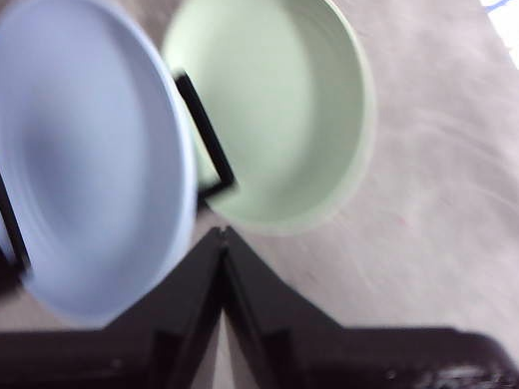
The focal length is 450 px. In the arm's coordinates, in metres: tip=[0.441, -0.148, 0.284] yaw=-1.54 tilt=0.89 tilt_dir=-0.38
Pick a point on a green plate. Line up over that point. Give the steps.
Green plate: at (269, 54)
Going straight down, the gripper lands at: (90, 317)
Offset right in the image ≈ 0.107 m
Offset up in the image ≈ 0.194 m
Image right, in the arm's axes = (cos(yaw), sin(yaw)) = (cos(-1.54), sin(-1.54)) = (0.031, -1.000)
Image up, in the arm's axes = (-sin(yaw), cos(yaw)) = (1.000, 0.031)
Move = offset right × image right + offset up × image up = 0.107 × (0.031, -1.000) + 0.194 × (1.000, 0.031) = (0.197, -0.101) m
Target = tip + move = (0.441, -0.148) + (0.197, -0.101) = (0.638, -0.249) m
Length of the move = √(0.197² + (-0.101)²) = 0.221 m
Already lined up (within 0.02 m)? 0.221 ≥ 0.02, so no
